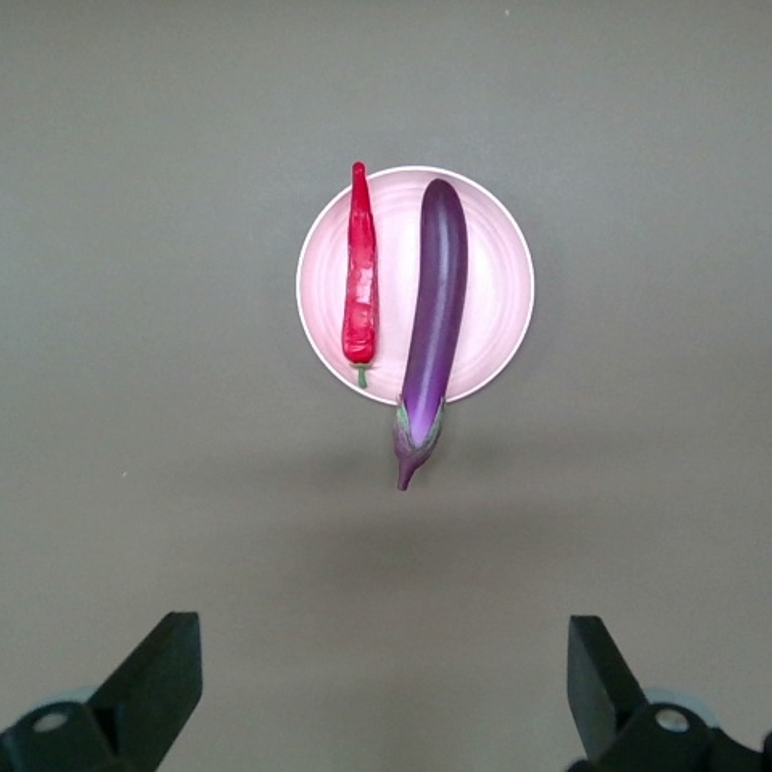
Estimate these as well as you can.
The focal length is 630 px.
How much should the end effector move right or left, up or down, and forward or back to get to the purple eggplant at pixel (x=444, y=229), in mm? Number only. Positive means right and down and forward.
+24, -159, +323

The pink plate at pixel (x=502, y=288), left or right of the fingertips, and how much, in mm? Number only. Use signs: + is right.
+74

What advance is still needed to bring the fingertips level with the pink plate, in mm? Number only.
379

I need to know whether the red chili pepper is less than 500 millimeters from the hand's fingertips. Yes or no?
Yes

Is the pink plate higher or lower than the gripper's aim point in the wrist camera, and by what distance, in mm? Number only. Use signs: + is down.
-118

